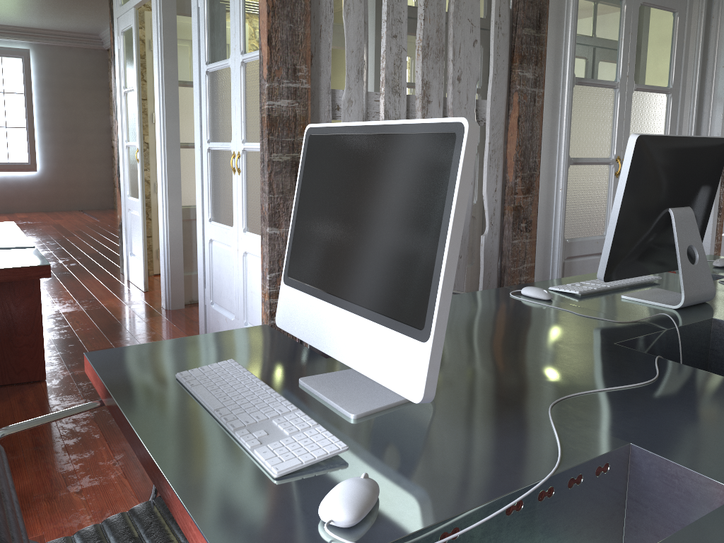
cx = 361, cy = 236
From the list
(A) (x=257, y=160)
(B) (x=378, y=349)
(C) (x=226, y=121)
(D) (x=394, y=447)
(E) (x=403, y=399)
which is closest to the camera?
(D) (x=394, y=447)

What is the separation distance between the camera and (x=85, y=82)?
10.8m

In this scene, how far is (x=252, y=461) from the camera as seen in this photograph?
2.89 ft

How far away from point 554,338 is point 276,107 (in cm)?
131

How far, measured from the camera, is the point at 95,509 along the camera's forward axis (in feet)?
6.65

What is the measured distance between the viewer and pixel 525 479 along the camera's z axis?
84cm

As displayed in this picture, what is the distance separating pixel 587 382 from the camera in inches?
47.0

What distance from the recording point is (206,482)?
824 mm

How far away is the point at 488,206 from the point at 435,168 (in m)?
2.11

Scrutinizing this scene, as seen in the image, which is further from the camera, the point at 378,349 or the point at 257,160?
the point at 257,160

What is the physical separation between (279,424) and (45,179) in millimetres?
11100

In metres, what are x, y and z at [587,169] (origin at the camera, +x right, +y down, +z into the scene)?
(1.22, -0.36, 3.37)

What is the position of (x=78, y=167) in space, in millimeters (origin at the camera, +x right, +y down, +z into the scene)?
(-4951, -1196, 10917)

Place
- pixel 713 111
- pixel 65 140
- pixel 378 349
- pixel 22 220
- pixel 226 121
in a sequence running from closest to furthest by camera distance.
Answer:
pixel 378 349
pixel 226 121
pixel 713 111
pixel 22 220
pixel 65 140

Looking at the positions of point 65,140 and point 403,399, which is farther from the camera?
point 65,140

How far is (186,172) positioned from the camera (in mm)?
4514

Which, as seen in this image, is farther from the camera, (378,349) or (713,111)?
(713,111)

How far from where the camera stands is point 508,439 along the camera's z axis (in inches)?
37.7

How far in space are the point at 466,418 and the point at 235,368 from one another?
0.45 metres

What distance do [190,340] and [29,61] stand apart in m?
10.6

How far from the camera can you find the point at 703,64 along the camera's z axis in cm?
375

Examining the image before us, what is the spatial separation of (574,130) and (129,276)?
3845 millimetres

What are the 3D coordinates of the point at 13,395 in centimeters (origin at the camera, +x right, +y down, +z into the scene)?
(-163, 74, 293)
